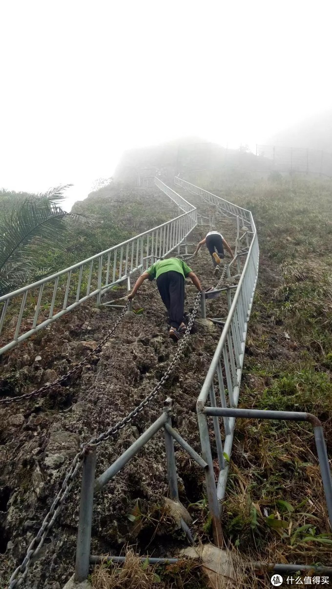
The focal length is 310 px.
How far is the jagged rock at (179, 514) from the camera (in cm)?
233.4
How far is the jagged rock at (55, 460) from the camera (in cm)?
276.4
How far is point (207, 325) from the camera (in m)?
5.512
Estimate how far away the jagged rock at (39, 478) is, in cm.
260.4
